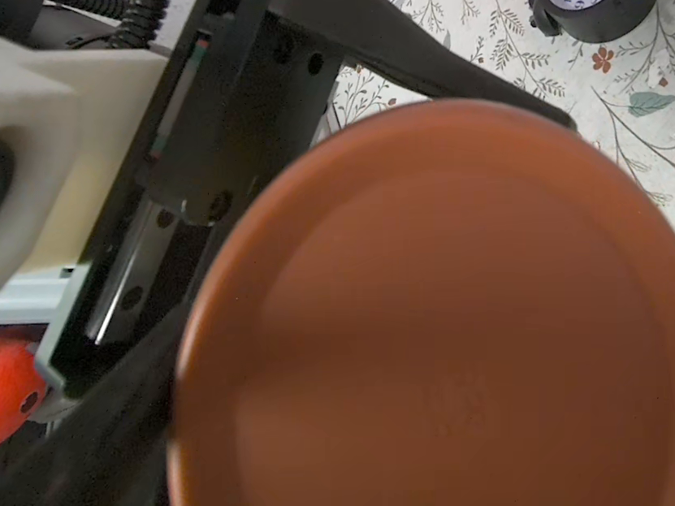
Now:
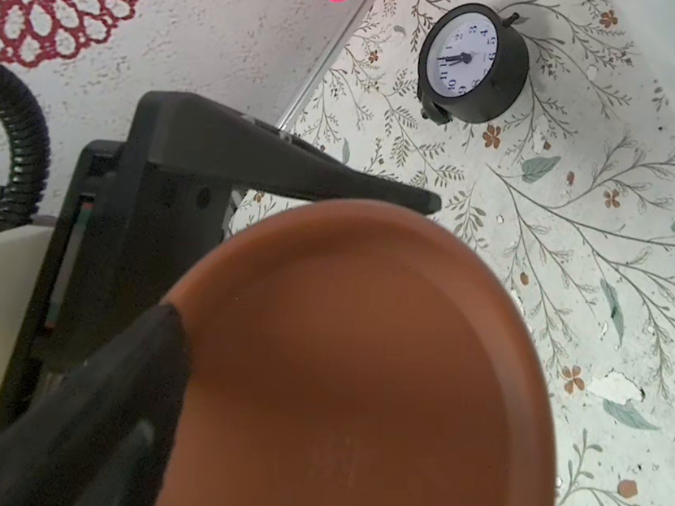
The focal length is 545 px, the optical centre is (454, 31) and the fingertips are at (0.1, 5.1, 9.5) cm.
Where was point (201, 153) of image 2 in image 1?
[322, 13]
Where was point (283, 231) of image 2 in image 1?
[420, 123]
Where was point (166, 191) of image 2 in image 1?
[281, 47]
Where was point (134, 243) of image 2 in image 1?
[244, 91]
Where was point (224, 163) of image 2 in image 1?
[344, 29]
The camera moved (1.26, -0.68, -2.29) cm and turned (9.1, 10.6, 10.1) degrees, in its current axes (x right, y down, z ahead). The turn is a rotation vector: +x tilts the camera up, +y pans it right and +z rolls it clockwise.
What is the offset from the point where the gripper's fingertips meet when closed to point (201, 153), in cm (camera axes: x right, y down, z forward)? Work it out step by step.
Same point in image 1: (322, 13)
Lens distortion: small, but non-square pixels can throw off triangulation
Depth by eye: about 15.0 cm
Right of the camera: about -7.0 cm
Down from the camera: about 3.1 cm
Offset = (right, down, depth) - fingertips = (-7.0, 3.1, 15.0) - (0.1, 5.1, 9.5) = (-7.1, -2.0, 5.5) cm
Would closing now pinch that exact spot? no
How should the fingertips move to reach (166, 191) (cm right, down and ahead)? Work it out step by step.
Same point in image 1: (281, 47)
Lens distortion: small, but non-square pixels can throw off triangulation
Depth by eye: about 15.3 cm
Right of the camera: about -8.1 cm
Down from the camera: about 4.2 cm
Offset = (right, down, depth) - fingertips = (-8.1, 4.2, 15.3) - (0.1, 5.1, 9.5) = (-8.2, -0.9, 5.8) cm
Would closing now pinch that exact spot? no
